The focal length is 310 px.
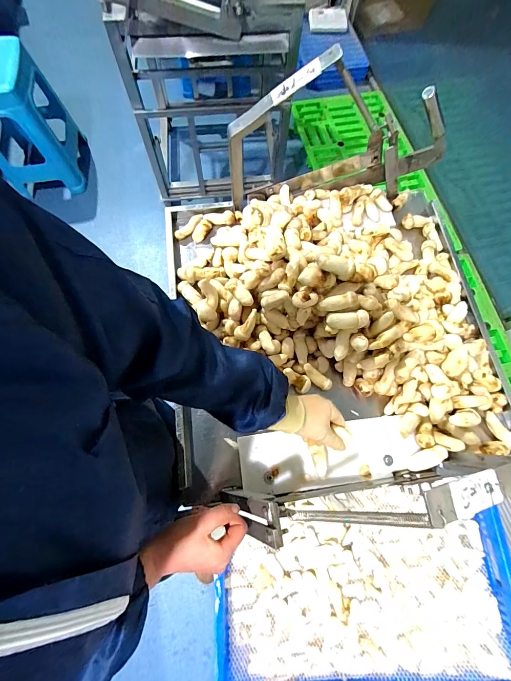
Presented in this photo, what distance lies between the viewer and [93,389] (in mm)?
194

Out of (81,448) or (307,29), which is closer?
(81,448)

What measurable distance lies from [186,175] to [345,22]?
113.7cm

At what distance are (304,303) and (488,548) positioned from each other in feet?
2.249

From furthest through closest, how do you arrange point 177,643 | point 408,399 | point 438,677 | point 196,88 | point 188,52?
1. point 196,88
2. point 177,643
3. point 188,52
4. point 438,677
5. point 408,399

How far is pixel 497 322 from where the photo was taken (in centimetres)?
134.0

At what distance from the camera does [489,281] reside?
1386mm

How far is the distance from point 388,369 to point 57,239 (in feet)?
1.629

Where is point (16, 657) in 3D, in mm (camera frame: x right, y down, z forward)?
(-120, 159, 157)

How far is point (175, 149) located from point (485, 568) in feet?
6.640

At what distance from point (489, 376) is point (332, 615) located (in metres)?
0.556

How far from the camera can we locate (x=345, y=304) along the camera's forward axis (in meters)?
0.489

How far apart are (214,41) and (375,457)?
122.2cm

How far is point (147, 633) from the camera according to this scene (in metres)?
1.075

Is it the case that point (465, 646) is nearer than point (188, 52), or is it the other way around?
point (465, 646)

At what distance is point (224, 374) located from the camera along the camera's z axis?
14.77 inches

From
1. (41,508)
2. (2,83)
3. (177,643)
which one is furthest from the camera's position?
(2,83)

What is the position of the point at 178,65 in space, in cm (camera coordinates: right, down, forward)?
(-25.1, -89.5, 101.7)

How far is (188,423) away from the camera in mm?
544

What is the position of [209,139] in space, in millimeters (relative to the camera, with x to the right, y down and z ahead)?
(-247, -1073, 1670)

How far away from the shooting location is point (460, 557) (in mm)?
667

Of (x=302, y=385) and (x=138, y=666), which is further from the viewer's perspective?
(x=138, y=666)

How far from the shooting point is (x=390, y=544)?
681mm
